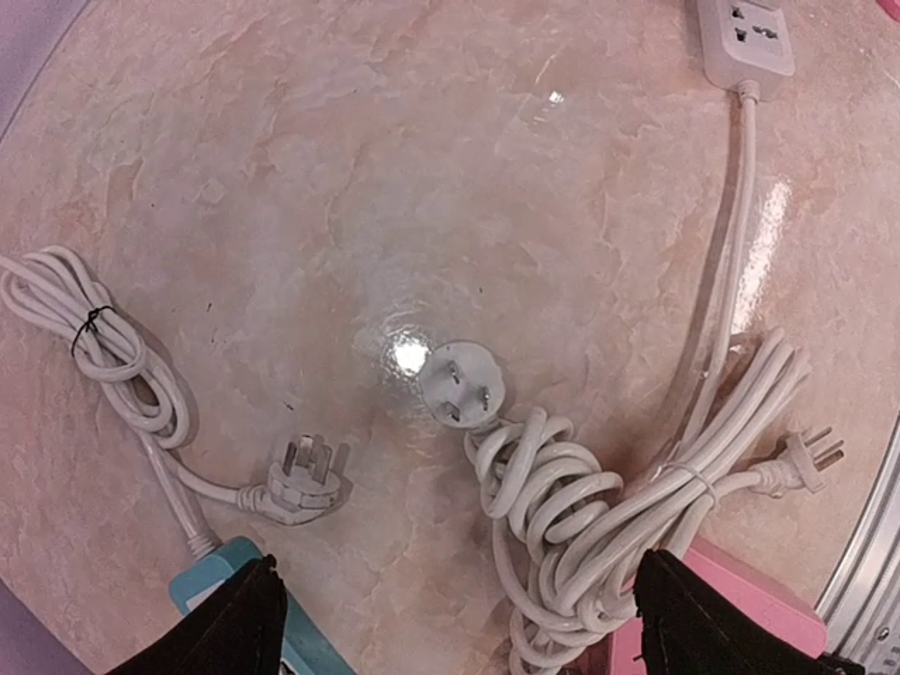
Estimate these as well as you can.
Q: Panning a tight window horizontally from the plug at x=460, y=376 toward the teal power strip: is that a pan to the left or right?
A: left
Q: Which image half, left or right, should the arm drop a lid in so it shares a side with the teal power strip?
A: left
